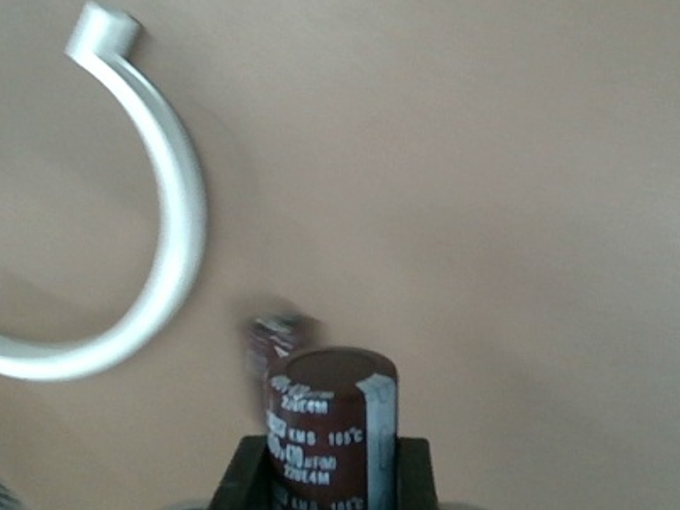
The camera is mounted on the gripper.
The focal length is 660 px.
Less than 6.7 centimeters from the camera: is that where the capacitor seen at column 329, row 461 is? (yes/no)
No
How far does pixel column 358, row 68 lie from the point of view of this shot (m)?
0.290
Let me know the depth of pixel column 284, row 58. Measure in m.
0.293
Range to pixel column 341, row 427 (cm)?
13.9
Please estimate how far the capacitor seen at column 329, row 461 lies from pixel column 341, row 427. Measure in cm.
0.8
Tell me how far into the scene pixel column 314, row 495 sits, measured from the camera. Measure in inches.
5.6
